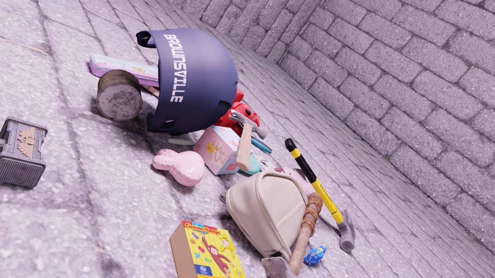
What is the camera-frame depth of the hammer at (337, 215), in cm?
95.9
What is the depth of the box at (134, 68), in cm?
94.6
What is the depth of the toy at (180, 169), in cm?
71.4
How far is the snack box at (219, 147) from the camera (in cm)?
85.9
